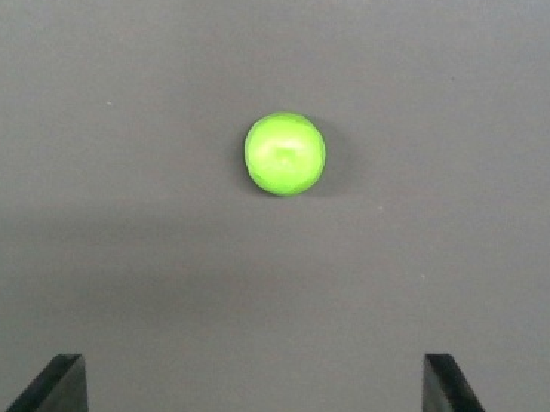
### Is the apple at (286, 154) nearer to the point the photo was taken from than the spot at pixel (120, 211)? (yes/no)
yes

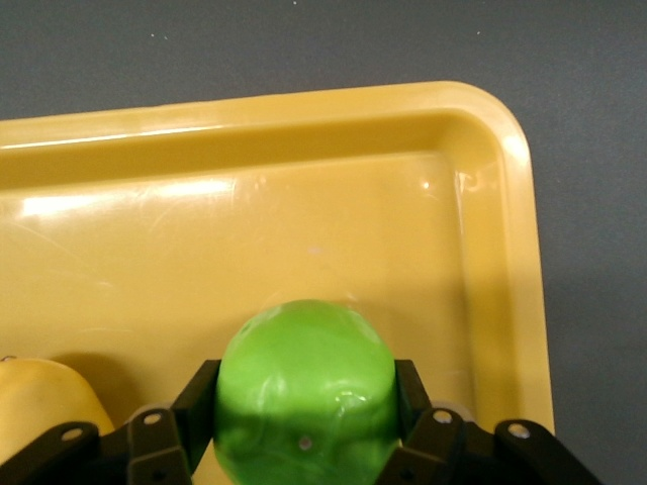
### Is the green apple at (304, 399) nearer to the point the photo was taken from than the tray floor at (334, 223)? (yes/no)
yes

